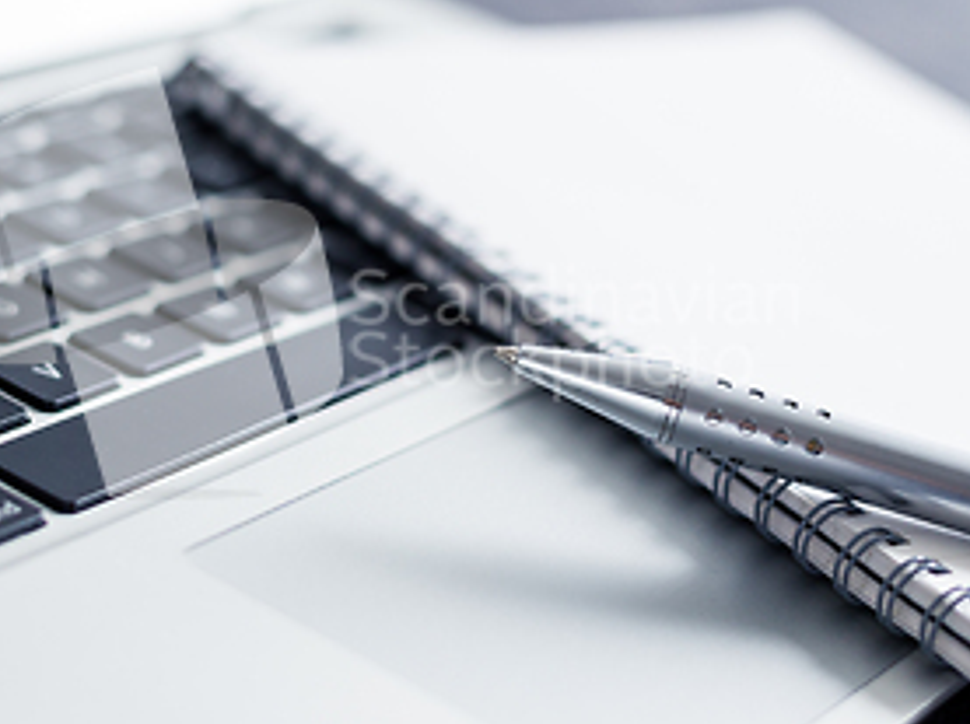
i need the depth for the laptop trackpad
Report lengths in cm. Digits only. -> 31.7
